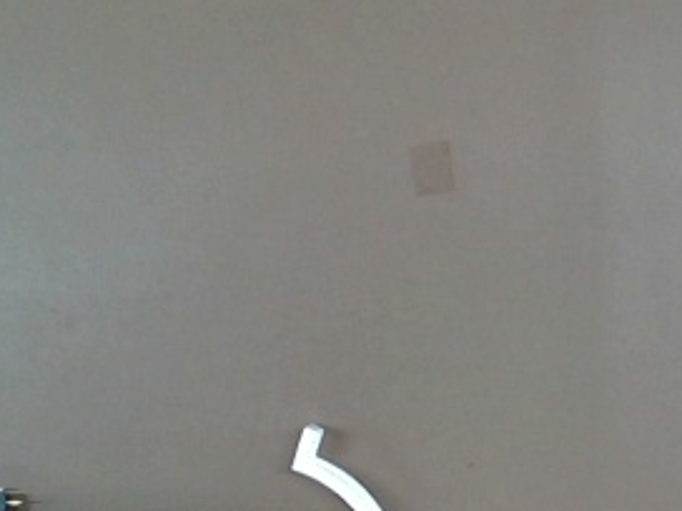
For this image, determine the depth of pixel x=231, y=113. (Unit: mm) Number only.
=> 596
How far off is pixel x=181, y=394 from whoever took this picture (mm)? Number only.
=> 589
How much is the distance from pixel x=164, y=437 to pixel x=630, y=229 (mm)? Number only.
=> 302
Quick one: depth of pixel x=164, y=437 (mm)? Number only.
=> 589
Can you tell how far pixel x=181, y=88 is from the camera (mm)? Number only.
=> 602
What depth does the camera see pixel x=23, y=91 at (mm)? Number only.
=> 617
